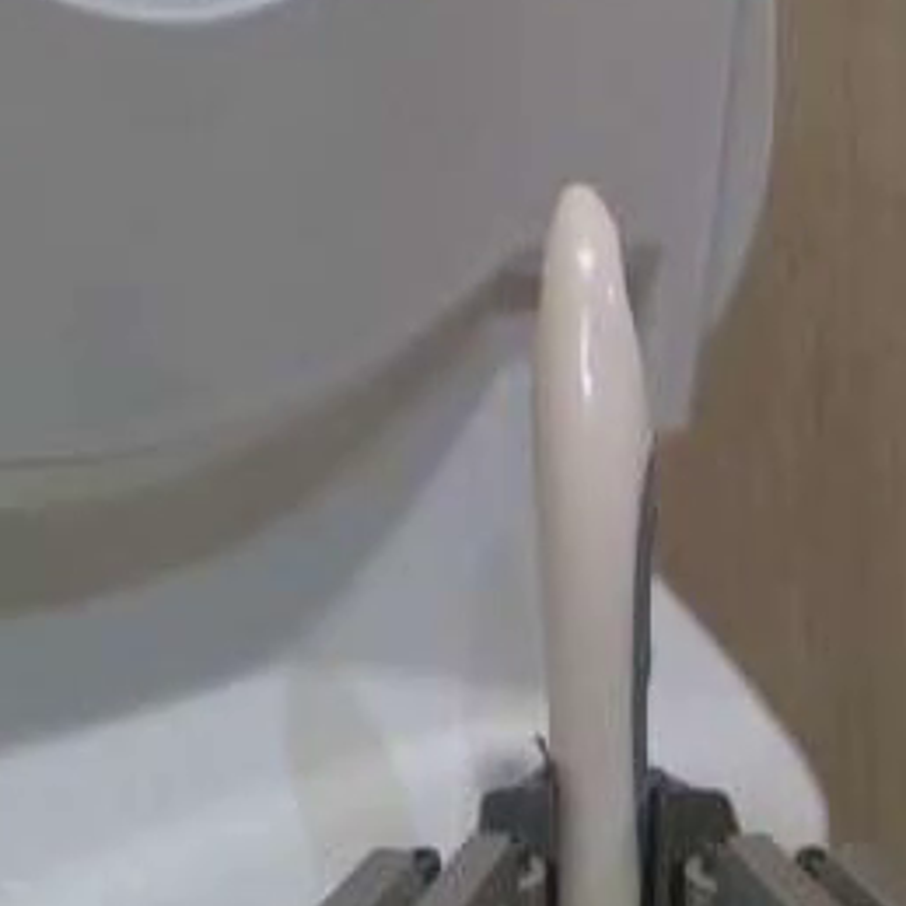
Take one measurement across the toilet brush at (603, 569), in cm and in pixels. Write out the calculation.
True span ~ 1.9 cm
Edge pixels: (539, 572), (647, 568)
Span in pixels = sqrt((647 - 539)**2 + (572 - 568)**2) = 108 px
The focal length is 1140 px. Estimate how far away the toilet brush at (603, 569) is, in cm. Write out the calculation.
Depth = focal length * true span / span in pixels = 1140 * 1.9 / 108 = 20.1 cm
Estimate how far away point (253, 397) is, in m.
0.26
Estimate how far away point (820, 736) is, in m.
0.65
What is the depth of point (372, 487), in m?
0.29
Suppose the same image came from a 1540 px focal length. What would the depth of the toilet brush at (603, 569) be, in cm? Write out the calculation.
Depth = focal length * true span / span in pixels = 1540 * 1.9 / 108 = 27.1 cm
